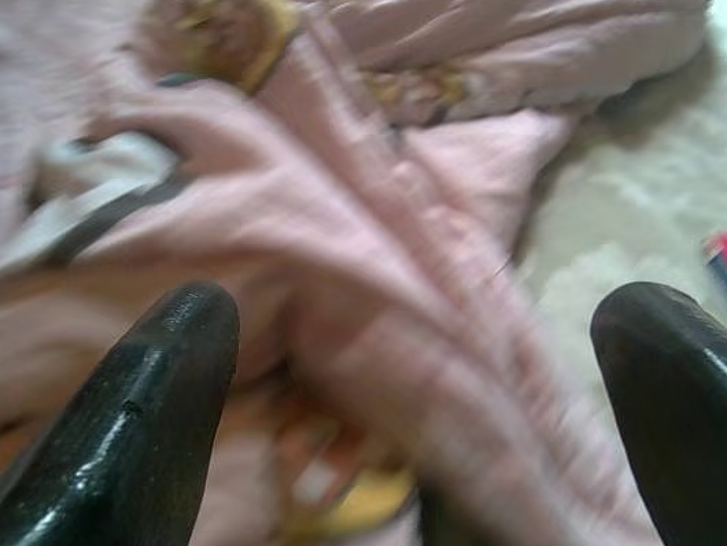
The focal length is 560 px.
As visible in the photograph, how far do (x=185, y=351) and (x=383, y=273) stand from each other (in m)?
0.109

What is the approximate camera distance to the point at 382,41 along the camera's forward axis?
14.44 inches

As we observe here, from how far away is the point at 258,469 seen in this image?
0.553 ft

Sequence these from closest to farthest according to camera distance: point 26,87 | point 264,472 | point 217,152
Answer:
point 264,472, point 217,152, point 26,87

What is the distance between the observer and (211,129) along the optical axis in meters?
0.228

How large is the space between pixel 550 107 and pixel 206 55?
238 millimetres

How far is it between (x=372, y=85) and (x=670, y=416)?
321mm

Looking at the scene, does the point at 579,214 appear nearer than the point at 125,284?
No

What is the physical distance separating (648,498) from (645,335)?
0.025 m

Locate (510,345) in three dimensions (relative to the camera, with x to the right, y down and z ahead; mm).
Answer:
(63, 31, 235)

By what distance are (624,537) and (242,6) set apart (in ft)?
0.948

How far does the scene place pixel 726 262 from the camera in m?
0.332

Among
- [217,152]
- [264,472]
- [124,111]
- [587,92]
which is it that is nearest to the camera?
[264,472]

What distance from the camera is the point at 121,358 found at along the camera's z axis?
0.235 feet

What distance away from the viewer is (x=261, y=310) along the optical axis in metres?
0.175

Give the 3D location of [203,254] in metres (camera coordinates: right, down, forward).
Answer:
(-0.050, -0.006, 0.174)

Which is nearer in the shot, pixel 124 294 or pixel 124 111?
pixel 124 294

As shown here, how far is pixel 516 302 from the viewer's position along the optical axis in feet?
0.823

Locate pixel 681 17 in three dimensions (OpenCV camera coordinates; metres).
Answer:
(0.264, -0.213, 0.455)

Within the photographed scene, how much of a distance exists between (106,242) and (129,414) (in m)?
0.129

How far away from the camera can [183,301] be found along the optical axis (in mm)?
90

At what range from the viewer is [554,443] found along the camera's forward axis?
21.5 cm

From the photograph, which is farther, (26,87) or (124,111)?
(26,87)
